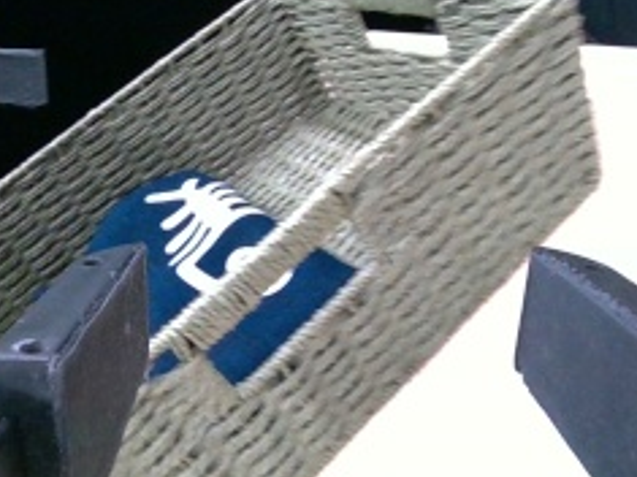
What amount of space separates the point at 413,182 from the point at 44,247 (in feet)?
0.950

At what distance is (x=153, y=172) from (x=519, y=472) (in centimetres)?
32.9

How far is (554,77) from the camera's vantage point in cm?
29.2

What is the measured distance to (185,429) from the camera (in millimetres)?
226

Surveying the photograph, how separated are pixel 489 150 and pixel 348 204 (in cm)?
8.3

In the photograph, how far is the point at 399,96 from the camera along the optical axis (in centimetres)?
44.5

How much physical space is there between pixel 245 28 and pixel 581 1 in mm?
1126

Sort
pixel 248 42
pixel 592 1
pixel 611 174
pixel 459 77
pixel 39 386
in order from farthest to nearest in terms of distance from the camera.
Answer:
pixel 592 1 > pixel 248 42 > pixel 611 174 > pixel 459 77 > pixel 39 386

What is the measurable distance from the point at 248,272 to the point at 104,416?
14.3cm

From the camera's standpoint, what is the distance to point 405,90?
1.429 ft

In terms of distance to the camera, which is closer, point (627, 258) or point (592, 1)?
point (627, 258)

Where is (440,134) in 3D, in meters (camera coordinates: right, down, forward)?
(0.052, -0.045, 0.258)

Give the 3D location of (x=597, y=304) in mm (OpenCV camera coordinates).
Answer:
(36, 9, 80)

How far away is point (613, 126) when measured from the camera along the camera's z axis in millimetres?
378

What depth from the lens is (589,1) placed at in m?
1.317

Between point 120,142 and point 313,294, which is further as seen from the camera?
point 120,142

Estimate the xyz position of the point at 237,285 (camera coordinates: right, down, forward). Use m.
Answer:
(-0.031, 0.018, 0.220)

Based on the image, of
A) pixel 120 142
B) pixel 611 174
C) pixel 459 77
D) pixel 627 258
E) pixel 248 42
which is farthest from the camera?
pixel 248 42

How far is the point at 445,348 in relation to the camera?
1.006 ft

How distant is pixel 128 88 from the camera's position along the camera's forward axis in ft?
1.379

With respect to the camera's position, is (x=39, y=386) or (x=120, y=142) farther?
(x=120, y=142)

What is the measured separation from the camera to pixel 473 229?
0.952 feet

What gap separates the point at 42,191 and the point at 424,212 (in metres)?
0.280
